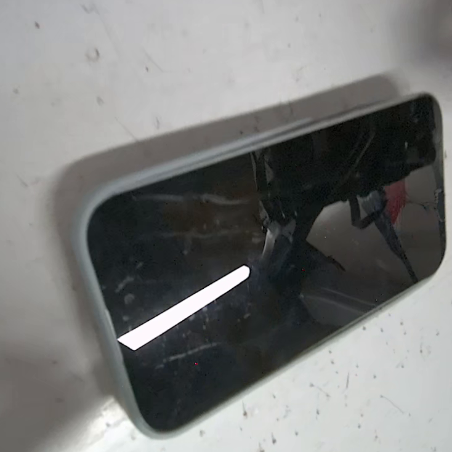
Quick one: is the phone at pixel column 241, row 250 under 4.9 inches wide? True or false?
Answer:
True
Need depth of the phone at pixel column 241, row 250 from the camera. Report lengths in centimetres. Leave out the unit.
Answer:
13.0
